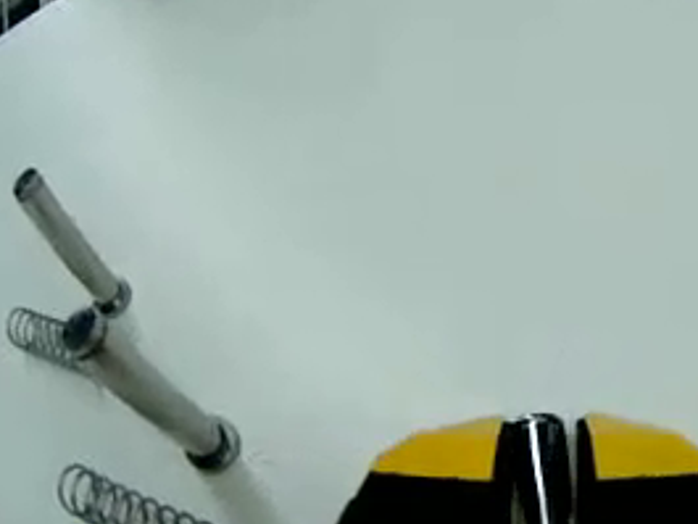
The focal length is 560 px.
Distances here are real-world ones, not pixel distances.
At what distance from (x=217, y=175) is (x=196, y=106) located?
2.56 inches

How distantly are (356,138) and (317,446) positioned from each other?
125 mm

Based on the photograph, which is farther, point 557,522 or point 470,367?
point 470,367

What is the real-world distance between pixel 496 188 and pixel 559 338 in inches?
2.43

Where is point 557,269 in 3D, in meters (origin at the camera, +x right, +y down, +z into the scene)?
(0.059, 0.003, 0.152)

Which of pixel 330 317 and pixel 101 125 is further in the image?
pixel 101 125

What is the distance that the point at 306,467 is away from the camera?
5.41 inches

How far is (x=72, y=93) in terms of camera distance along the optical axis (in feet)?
1.124

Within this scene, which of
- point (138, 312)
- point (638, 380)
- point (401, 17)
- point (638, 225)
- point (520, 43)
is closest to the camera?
point (638, 380)

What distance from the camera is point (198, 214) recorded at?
0.704 ft

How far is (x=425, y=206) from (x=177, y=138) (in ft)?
0.455

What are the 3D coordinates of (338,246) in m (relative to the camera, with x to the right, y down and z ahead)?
(-0.003, -0.005, 0.183)

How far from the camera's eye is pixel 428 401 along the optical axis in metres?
0.139

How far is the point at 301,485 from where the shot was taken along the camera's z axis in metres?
0.135

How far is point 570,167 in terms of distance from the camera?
0.576 ft

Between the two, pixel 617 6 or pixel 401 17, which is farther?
pixel 401 17

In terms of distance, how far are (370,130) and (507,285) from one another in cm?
9.6

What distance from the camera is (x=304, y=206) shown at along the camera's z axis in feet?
0.657

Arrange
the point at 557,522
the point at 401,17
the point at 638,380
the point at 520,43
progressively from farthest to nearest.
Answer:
the point at 401,17 > the point at 520,43 > the point at 638,380 > the point at 557,522

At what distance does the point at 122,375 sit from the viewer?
113 millimetres

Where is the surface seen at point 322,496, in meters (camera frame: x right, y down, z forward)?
(-0.010, 0.058, 0.131)

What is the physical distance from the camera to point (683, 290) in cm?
13.3
